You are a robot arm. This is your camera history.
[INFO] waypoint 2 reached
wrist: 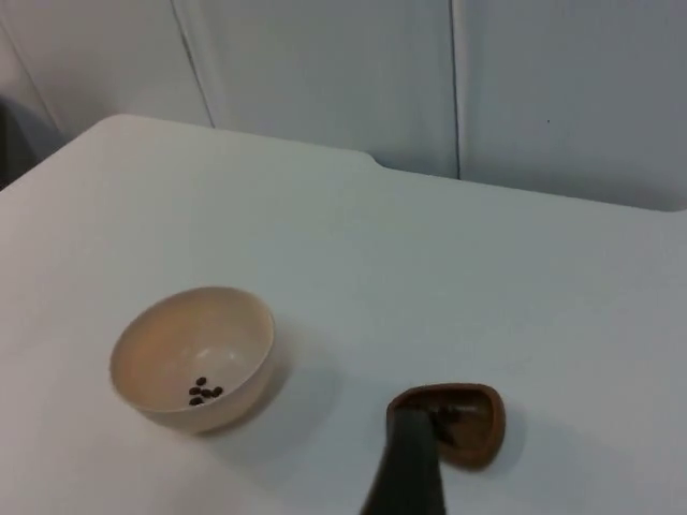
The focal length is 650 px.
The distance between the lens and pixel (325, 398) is 589 mm.
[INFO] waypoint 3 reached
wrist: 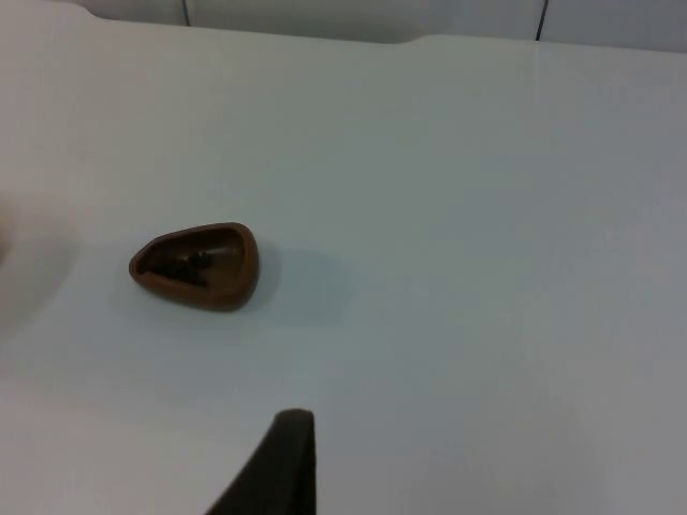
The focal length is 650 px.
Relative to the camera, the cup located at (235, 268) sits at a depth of 501 mm.
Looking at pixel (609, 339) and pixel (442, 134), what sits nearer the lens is pixel (609, 339).
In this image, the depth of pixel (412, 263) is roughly 513 mm.
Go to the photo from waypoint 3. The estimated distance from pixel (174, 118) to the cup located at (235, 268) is 216 mm.
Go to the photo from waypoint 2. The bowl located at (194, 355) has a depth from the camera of 637 mm.
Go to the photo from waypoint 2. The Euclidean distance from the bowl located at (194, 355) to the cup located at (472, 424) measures 273 mm.
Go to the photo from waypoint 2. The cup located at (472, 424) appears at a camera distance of 539 mm.
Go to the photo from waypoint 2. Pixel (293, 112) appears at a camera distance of 915 mm.
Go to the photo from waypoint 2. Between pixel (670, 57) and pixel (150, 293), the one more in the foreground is pixel (670, 57).
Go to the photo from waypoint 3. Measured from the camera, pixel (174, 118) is 637 mm away.
